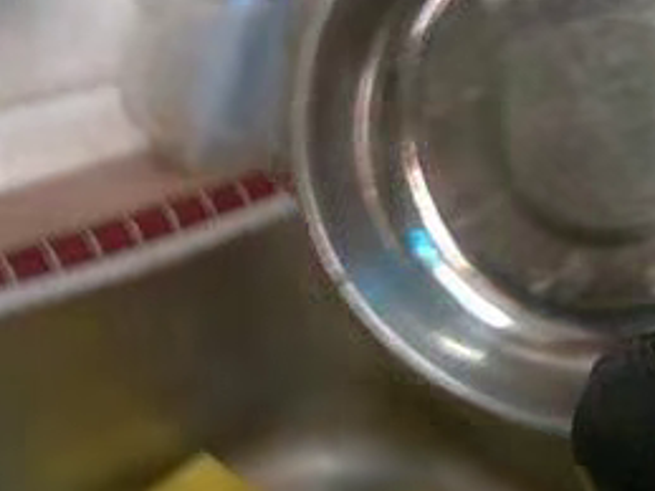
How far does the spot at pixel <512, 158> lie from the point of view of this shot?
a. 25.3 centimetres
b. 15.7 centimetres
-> a. 25.3 centimetres
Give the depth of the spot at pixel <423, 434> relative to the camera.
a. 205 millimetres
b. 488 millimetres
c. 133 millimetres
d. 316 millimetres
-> b. 488 millimetres
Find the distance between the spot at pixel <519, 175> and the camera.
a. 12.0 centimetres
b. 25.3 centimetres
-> b. 25.3 centimetres
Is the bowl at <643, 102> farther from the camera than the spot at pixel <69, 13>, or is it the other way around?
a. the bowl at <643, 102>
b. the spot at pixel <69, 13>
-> b. the spot at pixel <69, 13>
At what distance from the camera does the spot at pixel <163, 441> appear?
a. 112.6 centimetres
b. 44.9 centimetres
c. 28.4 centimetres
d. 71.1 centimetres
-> b. 44.9 centimetres
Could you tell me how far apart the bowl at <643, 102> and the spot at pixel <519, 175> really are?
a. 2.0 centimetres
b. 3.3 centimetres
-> b. 3.3 centimetres
